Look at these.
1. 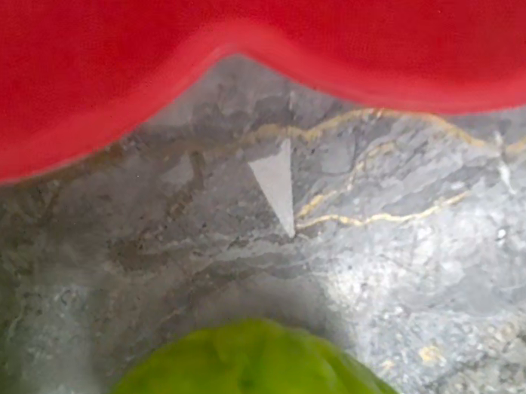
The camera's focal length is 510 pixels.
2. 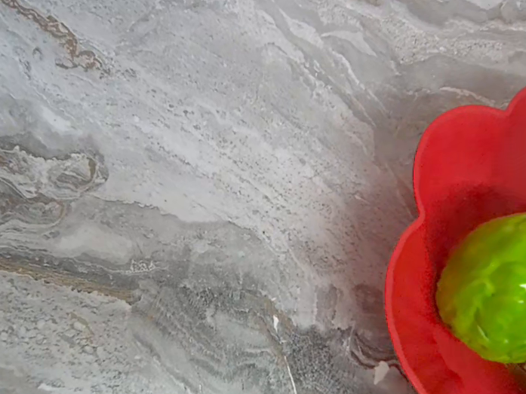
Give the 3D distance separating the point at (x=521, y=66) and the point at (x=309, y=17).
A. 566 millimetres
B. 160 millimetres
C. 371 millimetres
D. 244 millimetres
B. 160 millimetres
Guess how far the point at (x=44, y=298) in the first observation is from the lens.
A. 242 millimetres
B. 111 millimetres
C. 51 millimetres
B. 111 millimetres
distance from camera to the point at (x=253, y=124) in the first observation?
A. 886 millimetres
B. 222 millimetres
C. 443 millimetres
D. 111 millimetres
D. 111 millimetres
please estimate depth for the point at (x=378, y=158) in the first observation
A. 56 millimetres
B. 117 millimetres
B. 117 millimetres
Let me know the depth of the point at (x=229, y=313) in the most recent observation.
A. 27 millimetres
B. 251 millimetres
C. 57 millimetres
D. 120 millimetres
B. 251 millimetres
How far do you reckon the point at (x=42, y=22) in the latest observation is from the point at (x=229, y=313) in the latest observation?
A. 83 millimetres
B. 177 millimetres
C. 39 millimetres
B. 177 millimetres
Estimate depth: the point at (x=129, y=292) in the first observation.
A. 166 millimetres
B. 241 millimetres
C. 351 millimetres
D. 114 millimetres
D. 114 millimetres
